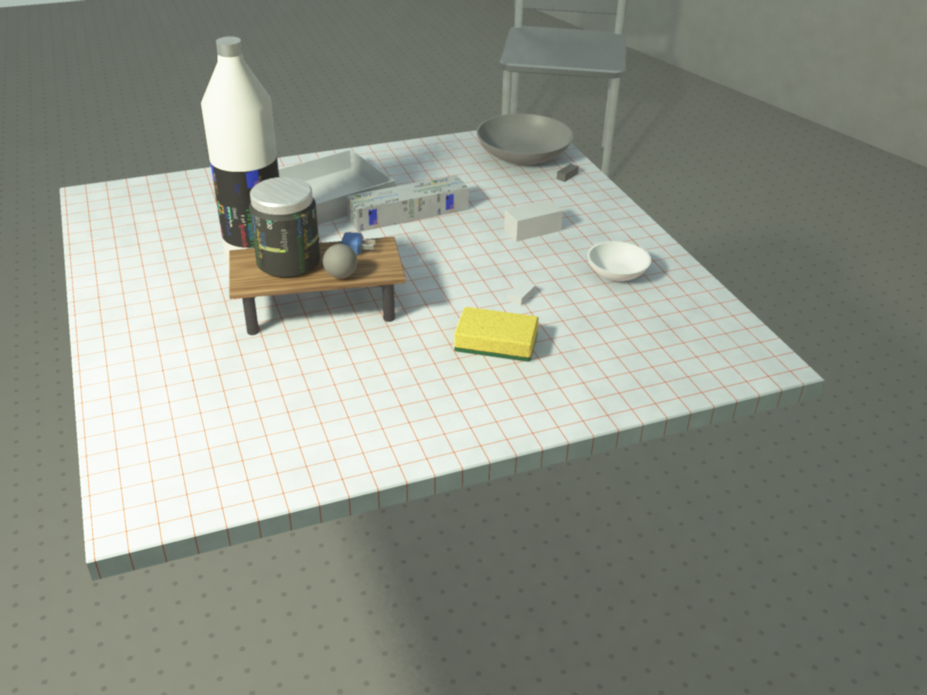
In this image, the depth of the bottle seen at (x=237, y=141) is roughly 1.21 metres.
distance from the jar seen at (x=284, y=227) to the box seen at (x=407, y=203) is roughly 0.32 metres
In this photo, of the box seen at (x=407, y=203) and the plug seen at (x=357, y=242), the more distant one is the box.
